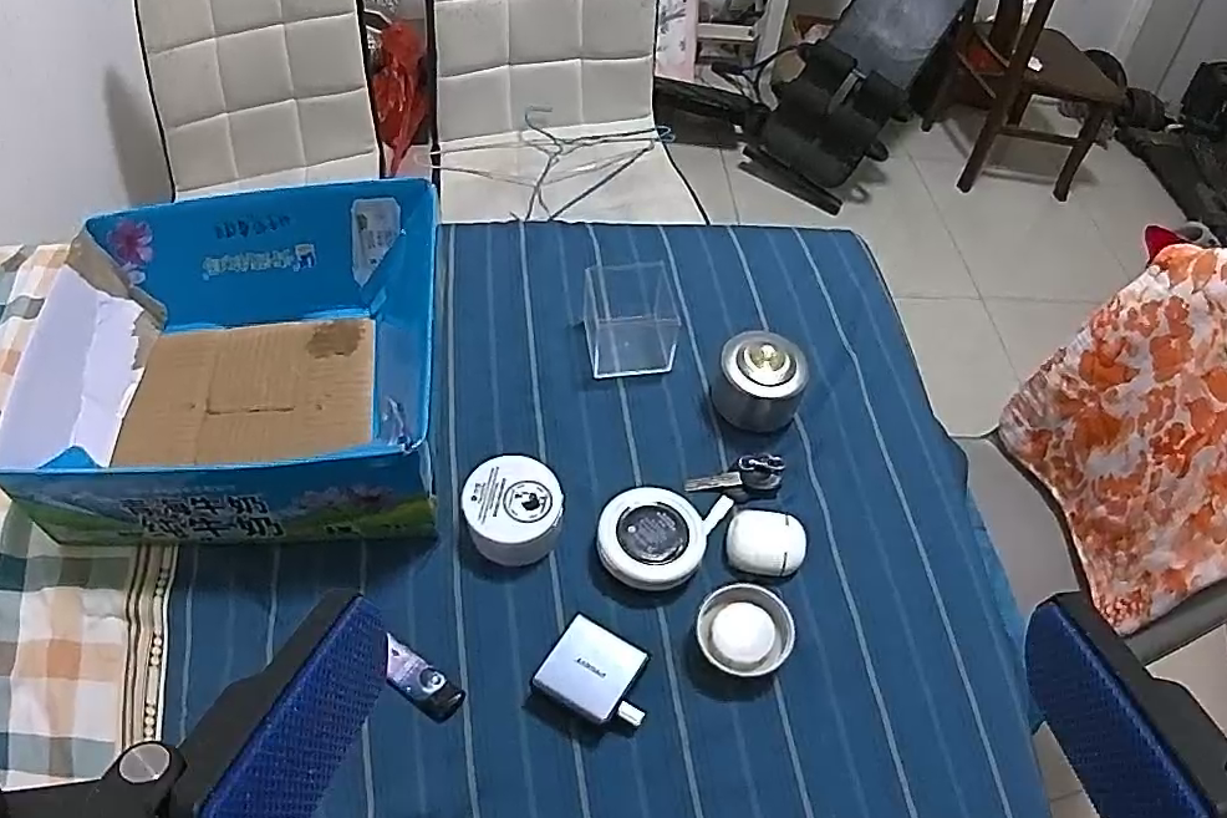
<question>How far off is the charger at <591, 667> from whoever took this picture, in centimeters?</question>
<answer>42.9 centimeters</answer>
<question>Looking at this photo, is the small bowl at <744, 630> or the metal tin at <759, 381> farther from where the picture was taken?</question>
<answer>the metal tin</answer>
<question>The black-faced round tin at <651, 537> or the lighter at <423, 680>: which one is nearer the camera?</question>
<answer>the lighter</answer>
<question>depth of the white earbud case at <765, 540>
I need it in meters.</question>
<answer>0.509 meters</answer>
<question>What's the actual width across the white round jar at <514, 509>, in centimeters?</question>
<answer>6.8 centimeters</answer>
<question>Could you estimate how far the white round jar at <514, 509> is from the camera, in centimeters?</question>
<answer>47.8 centimeters</answer>
